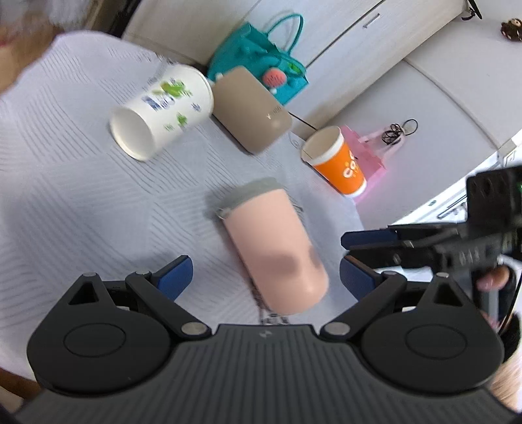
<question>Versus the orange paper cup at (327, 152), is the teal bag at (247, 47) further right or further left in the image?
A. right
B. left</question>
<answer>B</answer>
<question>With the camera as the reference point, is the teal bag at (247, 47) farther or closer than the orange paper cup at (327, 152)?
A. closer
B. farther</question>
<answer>B</answer>
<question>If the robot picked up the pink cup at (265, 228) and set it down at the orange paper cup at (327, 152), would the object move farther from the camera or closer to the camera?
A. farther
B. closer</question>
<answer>A</answer>
